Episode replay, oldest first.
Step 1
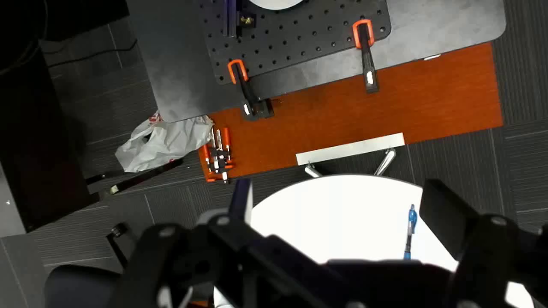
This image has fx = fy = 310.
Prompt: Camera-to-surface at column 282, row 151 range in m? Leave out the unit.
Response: 1.35

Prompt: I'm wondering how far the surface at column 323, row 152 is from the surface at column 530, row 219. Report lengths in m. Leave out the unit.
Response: 0.82

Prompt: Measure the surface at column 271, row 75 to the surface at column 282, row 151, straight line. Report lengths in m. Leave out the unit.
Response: 0.79

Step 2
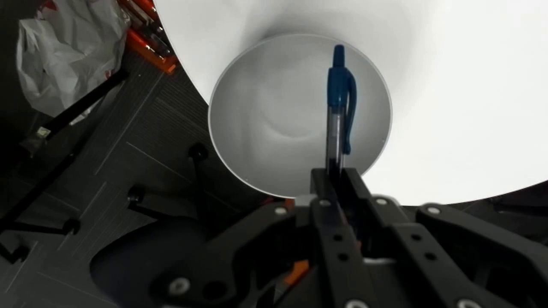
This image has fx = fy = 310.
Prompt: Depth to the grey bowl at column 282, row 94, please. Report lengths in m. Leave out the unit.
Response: 0.35

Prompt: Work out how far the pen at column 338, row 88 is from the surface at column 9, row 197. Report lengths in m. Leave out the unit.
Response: 1.83

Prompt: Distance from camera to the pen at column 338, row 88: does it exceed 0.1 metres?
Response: yes

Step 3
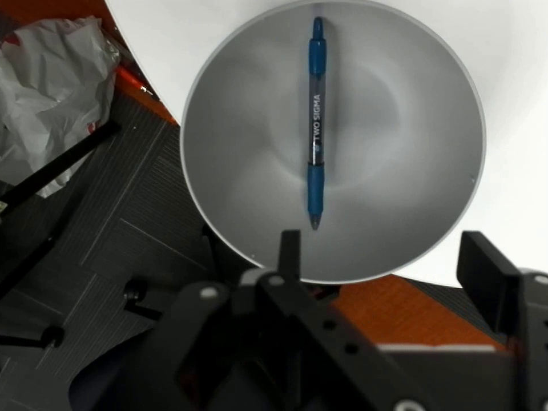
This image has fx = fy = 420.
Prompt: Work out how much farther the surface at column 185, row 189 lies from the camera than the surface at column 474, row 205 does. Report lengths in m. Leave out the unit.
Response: 0.91

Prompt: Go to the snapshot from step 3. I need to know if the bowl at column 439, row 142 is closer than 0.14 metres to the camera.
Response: no

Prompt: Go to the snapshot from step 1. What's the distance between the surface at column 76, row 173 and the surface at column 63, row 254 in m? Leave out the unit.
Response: 1.16

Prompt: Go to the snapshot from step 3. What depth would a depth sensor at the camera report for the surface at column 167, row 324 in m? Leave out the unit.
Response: 0.10

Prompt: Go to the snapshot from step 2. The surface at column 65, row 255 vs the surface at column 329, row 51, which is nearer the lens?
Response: surface at column 329, row 51

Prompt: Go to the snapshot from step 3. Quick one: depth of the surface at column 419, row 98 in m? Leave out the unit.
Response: 0.26

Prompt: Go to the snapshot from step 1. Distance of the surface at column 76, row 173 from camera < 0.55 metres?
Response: no

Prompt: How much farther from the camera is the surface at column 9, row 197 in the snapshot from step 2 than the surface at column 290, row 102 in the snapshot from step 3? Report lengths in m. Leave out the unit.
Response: 1.18

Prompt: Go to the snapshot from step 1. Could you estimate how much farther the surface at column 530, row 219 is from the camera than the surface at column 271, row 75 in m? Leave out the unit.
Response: 0.64

